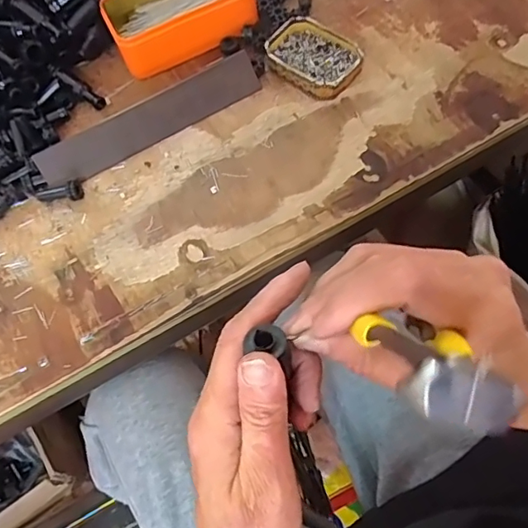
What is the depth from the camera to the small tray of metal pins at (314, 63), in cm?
49.9
